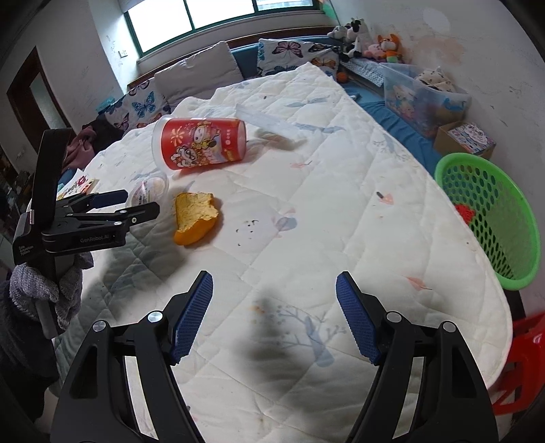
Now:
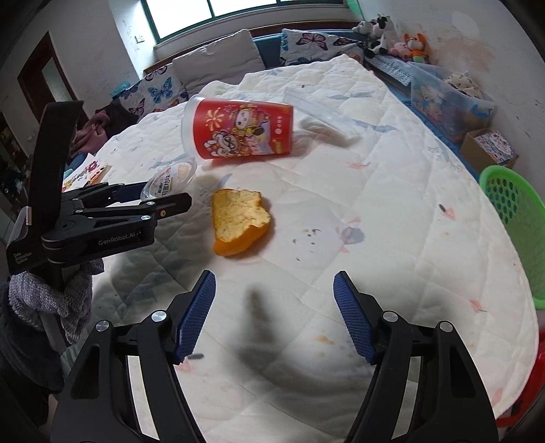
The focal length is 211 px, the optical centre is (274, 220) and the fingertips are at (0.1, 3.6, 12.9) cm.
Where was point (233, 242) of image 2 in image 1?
[186, 232]
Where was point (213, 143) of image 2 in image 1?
[178, 156]
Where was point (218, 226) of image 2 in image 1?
[180, 223]
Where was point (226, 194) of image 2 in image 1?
[186, 196]
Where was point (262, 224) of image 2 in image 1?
[210, 217]
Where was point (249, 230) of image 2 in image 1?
[198, 223]
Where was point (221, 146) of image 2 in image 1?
[184, 158]
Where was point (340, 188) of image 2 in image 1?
[280, 186]
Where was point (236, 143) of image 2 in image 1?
[195, 155]
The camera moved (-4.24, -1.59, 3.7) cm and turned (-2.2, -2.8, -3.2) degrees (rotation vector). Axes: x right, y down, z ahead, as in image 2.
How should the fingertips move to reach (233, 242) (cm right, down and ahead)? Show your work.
In image 1: (186, 232)
Lens distortion: too large to triangulate
Depth by eye ~ 15.0 cm
Right of the camera = (x - centre x) * depth / focal length = (233 - 274) * 15.0 / 211 = -2.9 cm
Down from the camera = (y - centre y) * depth / focal length = (242 - 220) * 15.0 / 211 = 1.6 cm
Offset = (right, down, depth) - fingertips = (-2.9, 1.6, 15.0) - (0.1, 3.6, 12.9) = (-3.0, -2.0, 2.1) cm
Would the fingertips close on that exact spot? no
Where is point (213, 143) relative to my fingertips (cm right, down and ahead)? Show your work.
In image 1: (178, 156)
Lens distortion: too large to triangulate
Depth by eye ~ 20.7 cm
Right of the camera ~ -6.4 cm
Down from the camera ~ -8.2 cm
Offset = (right, down, depth) - fingertips = (-6.4, -8.2, 20.7) - (0.1, 3.6, 12.9) = (-6.5, -11.8, 7.8) cm
Would the fingertips close on that exact spot? no
